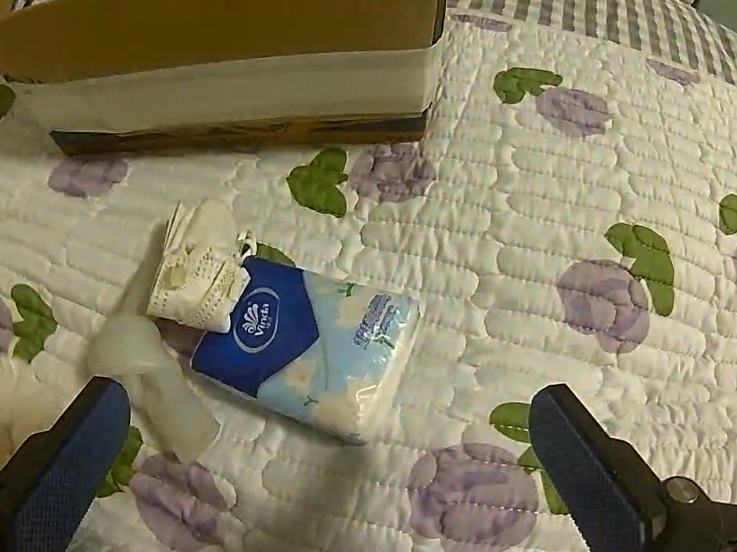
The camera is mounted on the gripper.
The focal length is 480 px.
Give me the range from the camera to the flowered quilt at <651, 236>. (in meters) 0.196 m
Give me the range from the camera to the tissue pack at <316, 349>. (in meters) 0.160 m
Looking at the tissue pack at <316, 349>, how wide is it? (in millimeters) 65 mm
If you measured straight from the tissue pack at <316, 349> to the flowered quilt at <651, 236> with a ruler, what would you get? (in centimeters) 16.8 cm
